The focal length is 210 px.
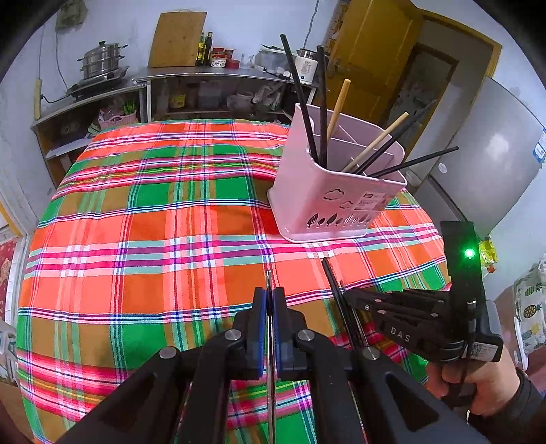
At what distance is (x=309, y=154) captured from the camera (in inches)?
7.30

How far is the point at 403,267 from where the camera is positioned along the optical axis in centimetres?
27.9

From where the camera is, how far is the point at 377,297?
191mm

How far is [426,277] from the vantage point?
0.277 meters

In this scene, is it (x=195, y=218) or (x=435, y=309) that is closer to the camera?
(x=435, y=309)

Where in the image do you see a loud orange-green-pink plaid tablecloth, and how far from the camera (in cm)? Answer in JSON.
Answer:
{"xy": [143, 239], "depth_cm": 20.5}

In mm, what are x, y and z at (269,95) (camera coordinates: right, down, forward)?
(-7, -1086, 1321)

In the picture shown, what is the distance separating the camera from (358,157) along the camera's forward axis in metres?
0.214

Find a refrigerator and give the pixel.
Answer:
(487,164)

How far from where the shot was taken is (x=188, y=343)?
160mm

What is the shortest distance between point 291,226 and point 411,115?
4.285m

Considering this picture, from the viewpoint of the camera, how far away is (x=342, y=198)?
0.712ft

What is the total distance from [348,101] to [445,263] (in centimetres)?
158.4

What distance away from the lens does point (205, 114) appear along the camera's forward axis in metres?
1.264

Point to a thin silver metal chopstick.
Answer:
[269, 279]

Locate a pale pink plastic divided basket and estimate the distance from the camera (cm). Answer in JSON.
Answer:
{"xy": [327, 194], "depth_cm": 20.6}

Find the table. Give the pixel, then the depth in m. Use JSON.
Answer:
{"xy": [154, 222], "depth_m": 0.222}

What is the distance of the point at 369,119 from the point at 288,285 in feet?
6.650

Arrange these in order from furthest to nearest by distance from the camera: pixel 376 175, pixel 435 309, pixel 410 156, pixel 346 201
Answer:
pixel 410 156
pixel 346 201
pixel 376 175
pixel 435 309

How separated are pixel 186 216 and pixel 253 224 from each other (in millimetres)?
83

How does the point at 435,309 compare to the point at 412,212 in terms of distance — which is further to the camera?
the point at 412,212

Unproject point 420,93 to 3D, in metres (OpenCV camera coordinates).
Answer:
(2.663, -2.589, 2.300)
